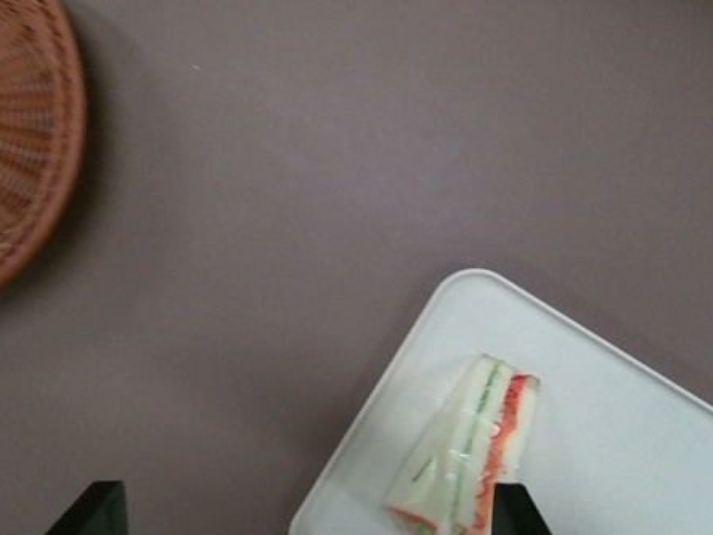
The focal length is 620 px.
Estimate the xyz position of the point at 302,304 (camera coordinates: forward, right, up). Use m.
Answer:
(0.468, -0.040, -0.028)

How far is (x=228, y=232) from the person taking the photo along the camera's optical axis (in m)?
0.471

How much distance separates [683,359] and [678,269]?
0.066 m

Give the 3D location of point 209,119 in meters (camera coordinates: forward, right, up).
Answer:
(0.471, -0.110, 0.110)

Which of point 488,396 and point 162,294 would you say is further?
point 162,294

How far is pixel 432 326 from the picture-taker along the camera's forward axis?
18.13 inches

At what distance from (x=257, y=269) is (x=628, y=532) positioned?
0.340 m

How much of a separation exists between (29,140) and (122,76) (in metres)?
0.083

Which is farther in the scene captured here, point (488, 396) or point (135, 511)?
point (135, 511)

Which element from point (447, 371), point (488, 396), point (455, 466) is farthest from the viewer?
point (447, 371)

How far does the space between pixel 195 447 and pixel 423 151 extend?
0.282 metres

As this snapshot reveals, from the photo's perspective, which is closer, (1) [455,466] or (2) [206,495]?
(1) [455,466]

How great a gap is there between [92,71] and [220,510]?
0.347m

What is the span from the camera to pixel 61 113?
1.386 feet

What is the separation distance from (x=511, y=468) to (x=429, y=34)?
312 mm

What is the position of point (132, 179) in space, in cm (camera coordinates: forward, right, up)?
(47.4, -16.9, 6.6)

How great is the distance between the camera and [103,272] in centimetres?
47.5

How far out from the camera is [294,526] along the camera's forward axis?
45.8cm

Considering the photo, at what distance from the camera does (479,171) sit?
462 millimetres

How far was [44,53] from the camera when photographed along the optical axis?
1.492 feet

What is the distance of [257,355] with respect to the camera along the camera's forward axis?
46.9 cm

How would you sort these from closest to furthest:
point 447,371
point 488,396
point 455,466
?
point 455,466, point 488,396, point 447,371

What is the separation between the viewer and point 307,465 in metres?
0.467
